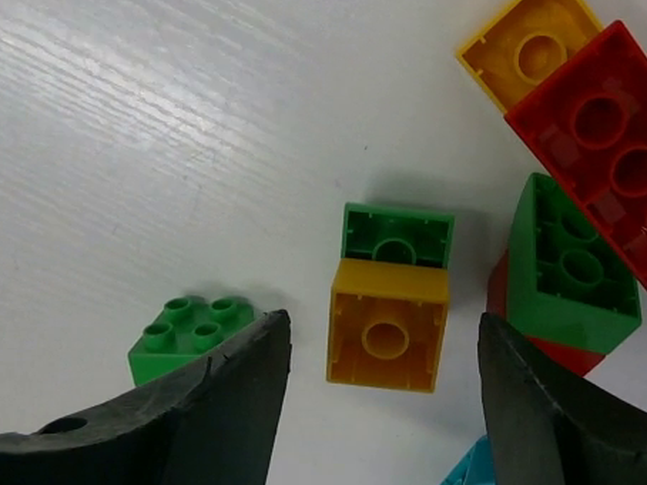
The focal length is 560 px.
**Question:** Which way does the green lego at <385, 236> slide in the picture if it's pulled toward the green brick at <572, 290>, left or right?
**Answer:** Right

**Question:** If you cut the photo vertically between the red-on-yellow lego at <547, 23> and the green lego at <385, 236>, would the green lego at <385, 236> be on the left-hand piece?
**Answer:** Yes

